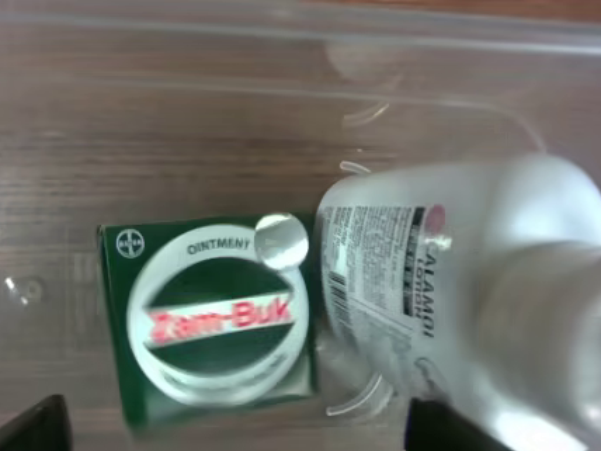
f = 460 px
- Which side of the photo is the container seen at (83, 114) not on, left or right?
a. right
b. left
- a
- Which half of the photo, right or left, would you crop off to get rid of the green Zam-Buk pack?
a. left
b. right
- a
